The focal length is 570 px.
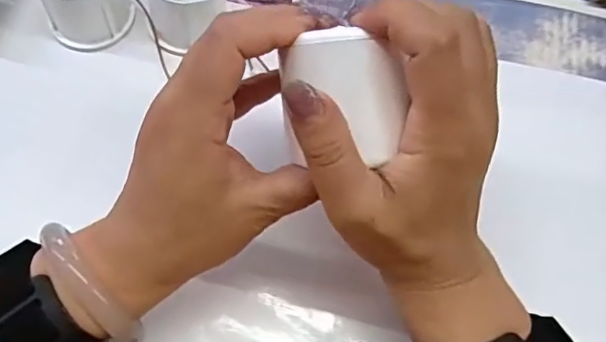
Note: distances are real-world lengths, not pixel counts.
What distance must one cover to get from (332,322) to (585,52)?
0.257 m

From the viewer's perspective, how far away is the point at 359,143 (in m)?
0.243

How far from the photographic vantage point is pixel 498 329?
0.832 ft

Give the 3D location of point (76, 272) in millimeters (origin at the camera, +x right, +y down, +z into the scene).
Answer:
(-100, 45, 244)

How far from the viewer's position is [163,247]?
0.237 metres

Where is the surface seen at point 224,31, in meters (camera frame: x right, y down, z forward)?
(-0.031, -0.055, 0.219)

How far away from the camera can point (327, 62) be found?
0.772ft

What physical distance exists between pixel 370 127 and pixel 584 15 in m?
0.266

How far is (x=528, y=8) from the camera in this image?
41.9 cm

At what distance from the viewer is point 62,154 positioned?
37.3 cm

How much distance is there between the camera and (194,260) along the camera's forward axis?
0.246 m

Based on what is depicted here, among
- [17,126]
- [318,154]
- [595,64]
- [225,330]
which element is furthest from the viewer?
[595,64]

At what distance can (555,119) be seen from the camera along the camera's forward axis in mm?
384

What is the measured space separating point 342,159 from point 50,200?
23.9cm

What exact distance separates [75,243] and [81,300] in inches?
1.00

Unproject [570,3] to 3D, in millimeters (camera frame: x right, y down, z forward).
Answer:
(191, -122, 422)

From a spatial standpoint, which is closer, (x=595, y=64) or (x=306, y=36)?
(x=306, y=36)

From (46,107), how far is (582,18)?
380mm

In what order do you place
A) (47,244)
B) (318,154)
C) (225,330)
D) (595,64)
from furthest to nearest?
(595,64) > (225,330) > (47,244) > (318,154)

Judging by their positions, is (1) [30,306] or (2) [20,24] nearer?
(1) [30,306]

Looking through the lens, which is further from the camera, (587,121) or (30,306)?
(587,121)

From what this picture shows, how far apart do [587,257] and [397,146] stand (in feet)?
0.582

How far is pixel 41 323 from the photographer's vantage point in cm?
23.3
